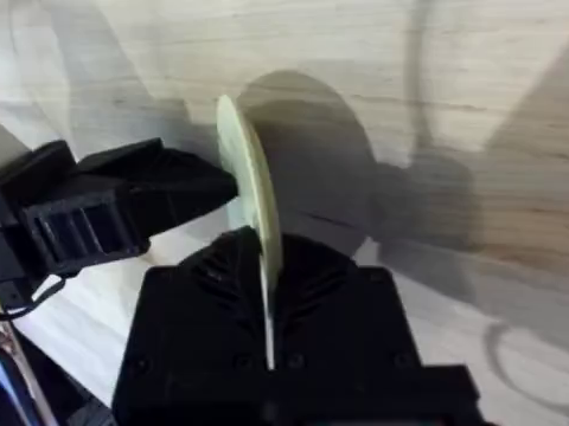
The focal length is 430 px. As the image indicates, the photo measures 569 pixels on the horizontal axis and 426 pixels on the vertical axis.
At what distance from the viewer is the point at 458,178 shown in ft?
0.584

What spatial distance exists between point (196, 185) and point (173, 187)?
0.012 metres

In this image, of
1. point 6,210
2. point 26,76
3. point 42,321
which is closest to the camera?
point 6,210

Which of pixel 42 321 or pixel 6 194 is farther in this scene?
pixel 42 321

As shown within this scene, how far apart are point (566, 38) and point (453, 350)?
146mm

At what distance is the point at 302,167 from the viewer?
0.225 meters

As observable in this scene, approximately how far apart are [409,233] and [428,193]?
2.3cm

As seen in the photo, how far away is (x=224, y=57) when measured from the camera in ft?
0.735

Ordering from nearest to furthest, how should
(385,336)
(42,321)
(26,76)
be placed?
(385,336)
(26,76)
(42,321)

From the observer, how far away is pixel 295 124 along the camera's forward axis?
0.707ft

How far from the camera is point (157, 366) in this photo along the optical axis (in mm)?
111

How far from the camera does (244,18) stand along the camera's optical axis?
206 millimetres

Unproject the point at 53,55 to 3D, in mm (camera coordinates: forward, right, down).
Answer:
(327, -179, -123)

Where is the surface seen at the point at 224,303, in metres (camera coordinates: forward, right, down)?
(0.135, -0.019, 0.028)

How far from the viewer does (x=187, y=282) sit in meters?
0.143

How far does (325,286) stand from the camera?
0.143 metres

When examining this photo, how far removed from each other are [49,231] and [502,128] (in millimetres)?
204

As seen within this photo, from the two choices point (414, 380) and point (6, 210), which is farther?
point (6, 210)

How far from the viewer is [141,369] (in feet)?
0.361

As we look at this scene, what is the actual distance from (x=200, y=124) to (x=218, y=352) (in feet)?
0.565

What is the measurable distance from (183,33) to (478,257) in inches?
7.37

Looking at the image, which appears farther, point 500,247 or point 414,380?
point 500,247

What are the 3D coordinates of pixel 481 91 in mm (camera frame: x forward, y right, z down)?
(159, 71, -44)
